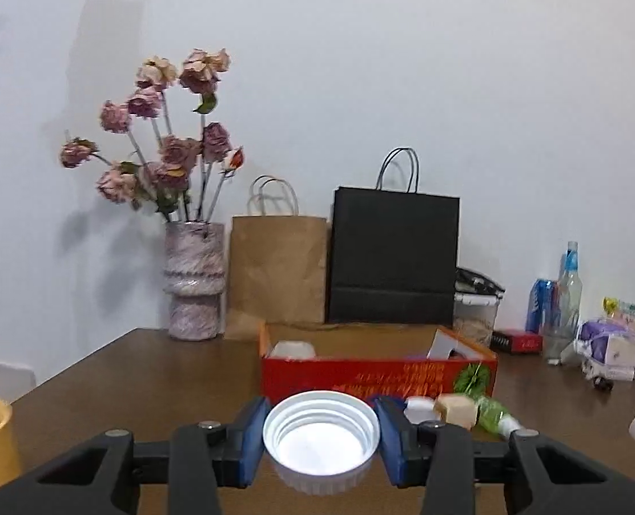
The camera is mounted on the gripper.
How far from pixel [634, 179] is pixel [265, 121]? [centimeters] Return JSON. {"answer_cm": 99}
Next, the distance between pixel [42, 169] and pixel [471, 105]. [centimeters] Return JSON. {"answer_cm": 107}
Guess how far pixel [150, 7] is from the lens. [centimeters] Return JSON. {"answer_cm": 90}
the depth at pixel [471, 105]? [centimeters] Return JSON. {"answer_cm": 92}
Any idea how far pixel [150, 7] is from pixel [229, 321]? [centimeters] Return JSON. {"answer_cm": 82}
